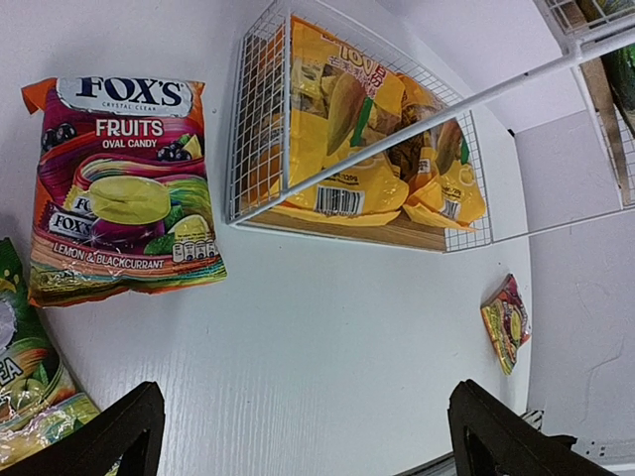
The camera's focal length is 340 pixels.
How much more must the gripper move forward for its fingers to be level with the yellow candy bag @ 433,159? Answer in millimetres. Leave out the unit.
245

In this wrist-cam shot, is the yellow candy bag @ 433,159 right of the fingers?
Yes

